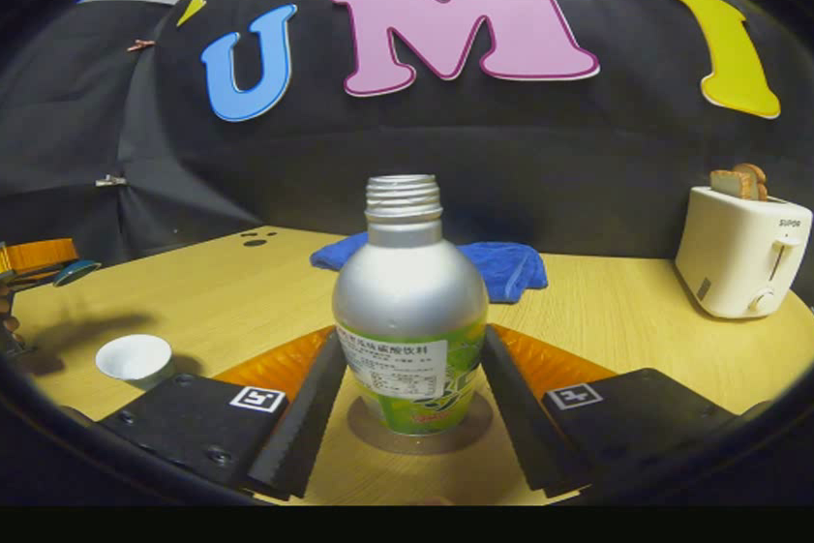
(1) Width across the silver bottle at x=411, y=290, please. (in centimetres) Leave out the unit.
Solution: 6.3
(2) Estimate how far from the lens the round brown coaster at x=441, y=443 is. (in centimetres) Leave out the unit.
Solution: 12.7
